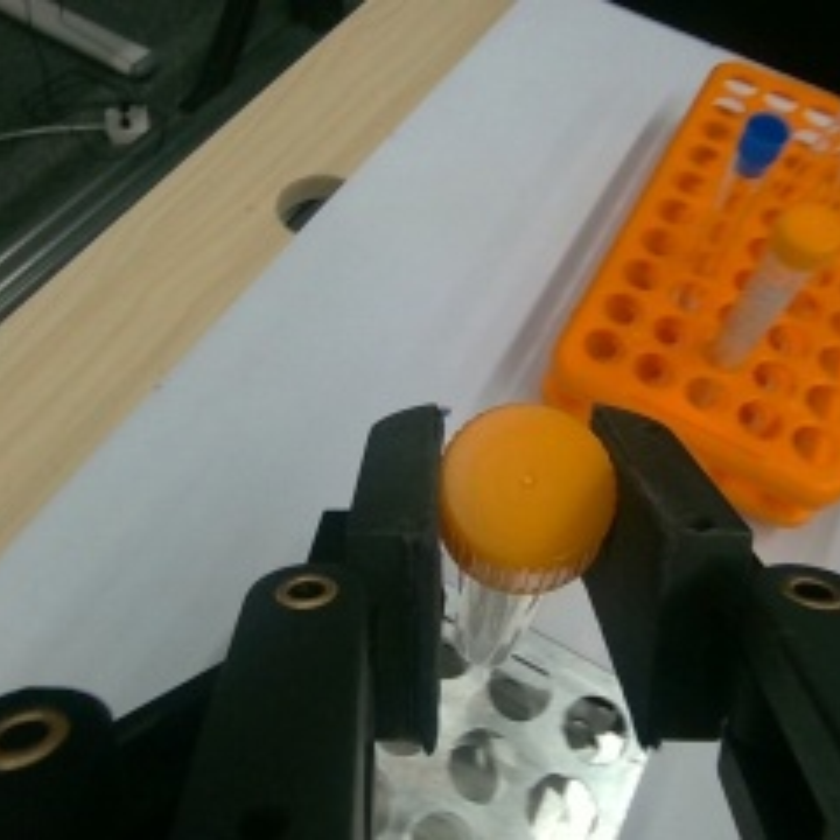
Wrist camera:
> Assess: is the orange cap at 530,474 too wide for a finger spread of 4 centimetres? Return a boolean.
False
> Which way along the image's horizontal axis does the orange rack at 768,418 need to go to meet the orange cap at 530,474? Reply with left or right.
Left.
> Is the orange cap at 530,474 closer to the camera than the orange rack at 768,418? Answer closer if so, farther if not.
Closer.
